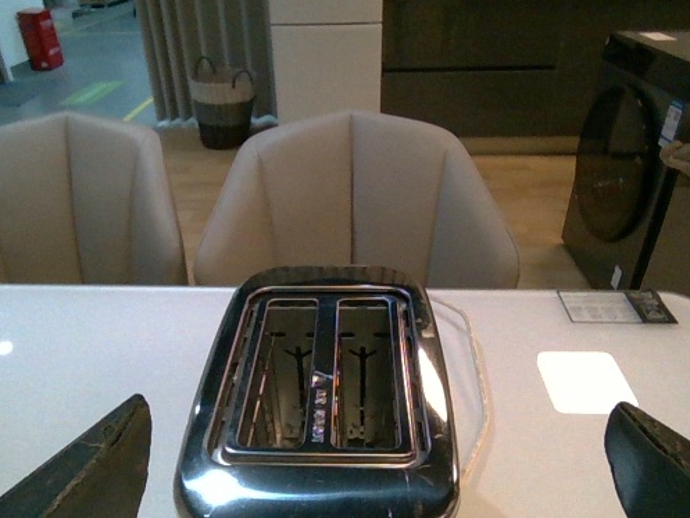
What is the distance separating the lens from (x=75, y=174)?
3.135 ft

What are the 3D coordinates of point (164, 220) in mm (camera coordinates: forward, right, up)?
(897, -294, 63)

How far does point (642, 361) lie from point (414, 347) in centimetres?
41.6

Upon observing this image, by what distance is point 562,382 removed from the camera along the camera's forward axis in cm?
61.0

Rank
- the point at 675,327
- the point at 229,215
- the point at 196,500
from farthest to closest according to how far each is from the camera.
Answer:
the point at 229,215
the point at 675,327
the point at 196,500

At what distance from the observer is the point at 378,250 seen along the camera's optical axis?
0.936 metres

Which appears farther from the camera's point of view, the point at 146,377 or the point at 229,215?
the point at 229,215

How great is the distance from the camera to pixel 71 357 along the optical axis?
648 millimetres

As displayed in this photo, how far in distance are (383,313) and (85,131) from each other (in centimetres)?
75.5

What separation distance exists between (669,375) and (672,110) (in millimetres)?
1295

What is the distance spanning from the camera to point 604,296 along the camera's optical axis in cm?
75.4

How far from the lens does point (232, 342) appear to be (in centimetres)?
37.1

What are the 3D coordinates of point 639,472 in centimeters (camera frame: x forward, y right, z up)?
(8.9, 4.8, -3.5)

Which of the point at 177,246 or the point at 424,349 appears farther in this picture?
the point at 177,246

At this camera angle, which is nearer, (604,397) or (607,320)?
(604,397)

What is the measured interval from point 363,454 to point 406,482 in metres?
0.027

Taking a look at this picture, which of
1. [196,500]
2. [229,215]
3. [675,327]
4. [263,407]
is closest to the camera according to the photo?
[196,500]

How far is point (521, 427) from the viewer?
551mm

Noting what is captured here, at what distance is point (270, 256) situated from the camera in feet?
2.982

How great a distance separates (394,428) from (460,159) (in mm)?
659

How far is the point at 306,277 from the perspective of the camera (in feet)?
1.419

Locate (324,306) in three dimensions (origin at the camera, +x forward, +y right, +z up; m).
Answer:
(0.409, -0.016, -0.035)

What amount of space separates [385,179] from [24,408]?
605mm
